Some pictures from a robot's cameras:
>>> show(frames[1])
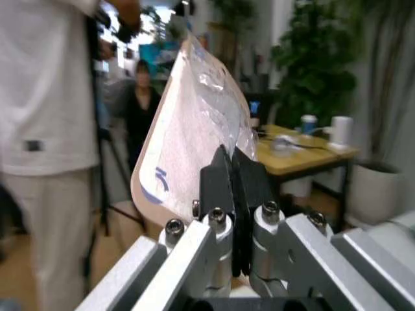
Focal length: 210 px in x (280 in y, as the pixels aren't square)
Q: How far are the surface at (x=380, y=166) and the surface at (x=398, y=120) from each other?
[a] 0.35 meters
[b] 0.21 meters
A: a
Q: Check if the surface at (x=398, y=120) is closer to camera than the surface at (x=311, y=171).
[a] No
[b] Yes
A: a
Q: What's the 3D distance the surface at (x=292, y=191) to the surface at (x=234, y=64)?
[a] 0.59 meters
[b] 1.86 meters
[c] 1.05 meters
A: b
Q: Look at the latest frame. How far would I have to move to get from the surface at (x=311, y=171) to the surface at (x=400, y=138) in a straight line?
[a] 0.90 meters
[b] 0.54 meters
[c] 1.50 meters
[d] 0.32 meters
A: c
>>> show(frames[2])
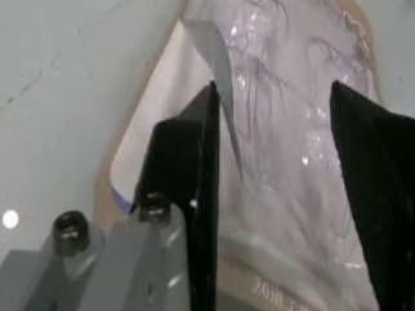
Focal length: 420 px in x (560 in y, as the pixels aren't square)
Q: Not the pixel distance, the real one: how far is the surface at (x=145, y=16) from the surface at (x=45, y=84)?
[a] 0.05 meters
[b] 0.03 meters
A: a
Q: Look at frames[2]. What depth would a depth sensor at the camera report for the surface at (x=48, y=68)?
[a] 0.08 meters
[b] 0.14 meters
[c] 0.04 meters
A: b
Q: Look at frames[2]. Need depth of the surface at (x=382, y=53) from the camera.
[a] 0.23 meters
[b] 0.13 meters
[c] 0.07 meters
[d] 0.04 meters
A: a
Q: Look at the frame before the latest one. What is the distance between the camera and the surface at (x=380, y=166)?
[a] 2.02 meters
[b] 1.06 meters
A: a
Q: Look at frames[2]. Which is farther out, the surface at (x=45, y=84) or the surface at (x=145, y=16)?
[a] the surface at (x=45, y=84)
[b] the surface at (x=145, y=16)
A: b
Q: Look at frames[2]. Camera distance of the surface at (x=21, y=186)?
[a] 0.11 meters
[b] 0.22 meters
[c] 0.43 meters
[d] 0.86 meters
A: a
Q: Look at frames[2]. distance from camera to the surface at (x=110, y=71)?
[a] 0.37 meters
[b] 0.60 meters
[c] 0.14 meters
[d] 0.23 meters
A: c
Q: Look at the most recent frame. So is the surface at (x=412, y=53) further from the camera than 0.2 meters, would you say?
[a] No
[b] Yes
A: b
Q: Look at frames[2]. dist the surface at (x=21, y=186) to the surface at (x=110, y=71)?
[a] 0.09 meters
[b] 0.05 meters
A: b
